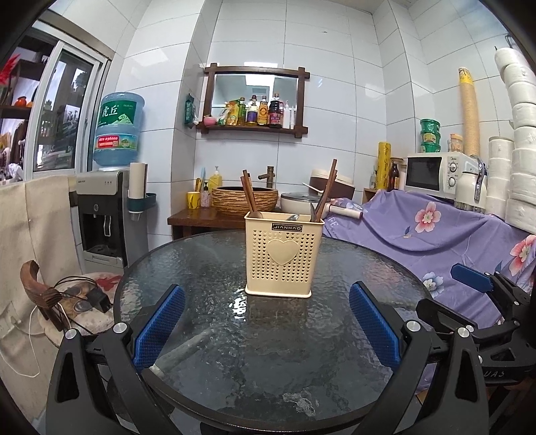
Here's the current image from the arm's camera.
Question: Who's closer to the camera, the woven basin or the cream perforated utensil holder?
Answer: The cream perforated utensil holder is nearer.

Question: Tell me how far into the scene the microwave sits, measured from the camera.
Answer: Around 0.813 m.

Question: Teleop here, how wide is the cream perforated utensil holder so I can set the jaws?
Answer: Something like 0.131 m.

